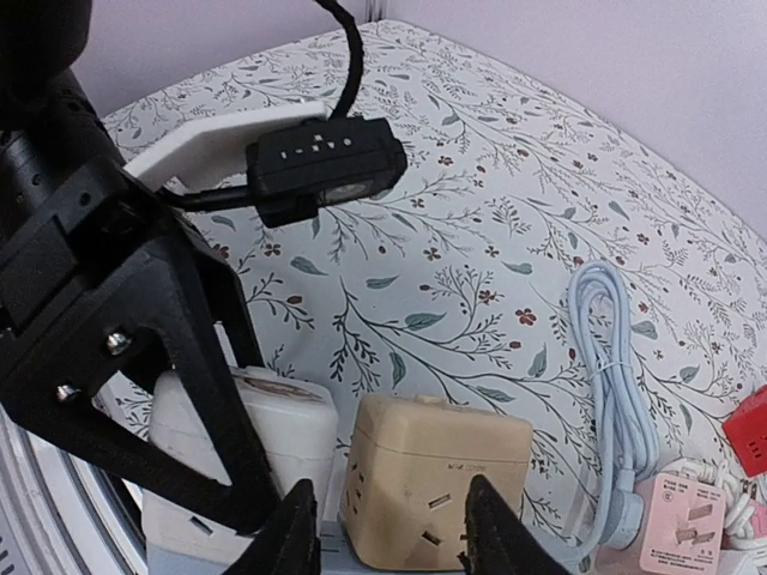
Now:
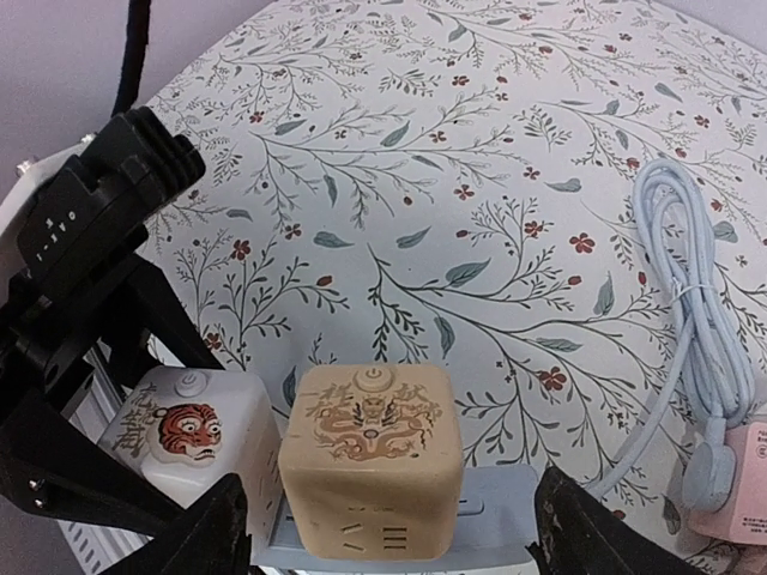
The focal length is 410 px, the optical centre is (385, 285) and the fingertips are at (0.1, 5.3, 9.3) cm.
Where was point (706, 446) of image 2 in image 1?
[618, 491]
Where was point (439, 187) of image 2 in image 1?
[411, 245]
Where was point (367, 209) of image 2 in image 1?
[344, 247]
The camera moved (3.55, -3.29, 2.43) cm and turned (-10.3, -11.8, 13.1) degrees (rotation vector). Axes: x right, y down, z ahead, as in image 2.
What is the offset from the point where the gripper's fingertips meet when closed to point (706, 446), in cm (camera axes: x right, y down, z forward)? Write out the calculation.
In image 1: (618, 491)
Lens distortion: too large to triangulate
Depth by eye ≈ 15.6 cm
Right of the camera ≈ 16.8 cm
Down from the camera ≈ 8.4 cm
From the fingertips = (right, down, depth) - fingertips = (16.8, 8.4, 15.6) - (0.1, 5.3, 9.3) = (16.7, 3.1, 6.3) cm
Between the fingers? no
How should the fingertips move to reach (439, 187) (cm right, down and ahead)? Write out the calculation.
In image 1: (411, 245)
Lens distortion: small
Without the rotation = (411, 245) rotated by (10.3, 11.8, -13.1) degrees = (481, 151)
Shift in x = 481 - 439 = 42 px
Pixels from centre = 481 - 385 = 96 px
Depth = (focal length · move right - pixels from centre · move ahead) / shift = (410 · 3.55 - 96 · 2.43) / 42 = (1455.5 - 233.28) / 42 = 1222.22 / 42 = 29.1 cm
Right of the camera ≈ 4.0 cm
Down from the camera ≈ -7.2 cm
From the fingertips = (right, down, depth) - fingertips = (4.0, -7.2, 29.1) - (0.1, 5.3, 9.3) = (3.9, -12.5, 19.8) cm
Between the fingers? no
